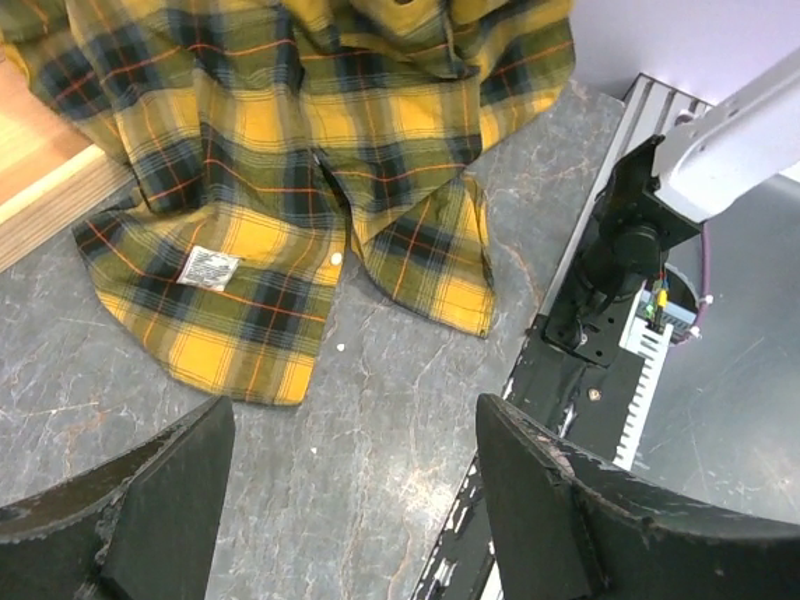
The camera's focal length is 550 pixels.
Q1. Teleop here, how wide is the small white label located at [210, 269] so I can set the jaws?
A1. 4.0 cm.

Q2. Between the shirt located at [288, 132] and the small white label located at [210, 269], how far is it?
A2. 14.4 cm.

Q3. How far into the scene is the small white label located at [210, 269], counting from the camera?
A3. 49.9 cm.

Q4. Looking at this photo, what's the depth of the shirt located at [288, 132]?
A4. 49.8 cm.

